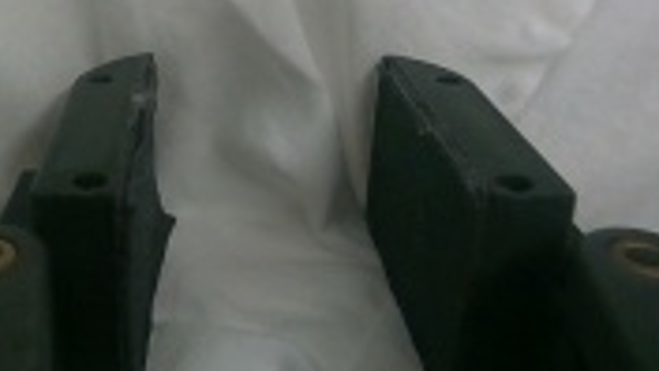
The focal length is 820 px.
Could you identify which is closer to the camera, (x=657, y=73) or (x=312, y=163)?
(x=312, y=163)

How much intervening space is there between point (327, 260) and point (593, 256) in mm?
54

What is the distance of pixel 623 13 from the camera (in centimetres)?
17.4

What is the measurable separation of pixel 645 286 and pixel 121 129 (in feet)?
0.179

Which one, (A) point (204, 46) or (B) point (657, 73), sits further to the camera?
(B) point (657, 73)

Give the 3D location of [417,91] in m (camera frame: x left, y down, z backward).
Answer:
(-0.011, -0.012, -0.107)

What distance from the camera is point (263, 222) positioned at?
0.132 metres

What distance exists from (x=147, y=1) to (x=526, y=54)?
0.075m

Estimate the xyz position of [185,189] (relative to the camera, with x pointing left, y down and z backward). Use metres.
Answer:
(0.023, 0.001, -0.129)

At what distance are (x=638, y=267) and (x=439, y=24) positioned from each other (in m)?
0.077

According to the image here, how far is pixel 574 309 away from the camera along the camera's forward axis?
0.079 meters

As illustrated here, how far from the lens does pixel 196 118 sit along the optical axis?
0.131 meters

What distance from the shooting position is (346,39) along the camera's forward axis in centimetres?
13.8

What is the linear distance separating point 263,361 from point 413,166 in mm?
34

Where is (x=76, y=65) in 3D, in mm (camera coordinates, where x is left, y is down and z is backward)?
(39, -18, -121)

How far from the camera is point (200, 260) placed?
0.123 m

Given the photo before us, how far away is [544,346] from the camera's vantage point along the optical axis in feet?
0.289

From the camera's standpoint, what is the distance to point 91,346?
0.083 metres

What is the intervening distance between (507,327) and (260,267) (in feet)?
0.155

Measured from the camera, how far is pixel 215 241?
127mm
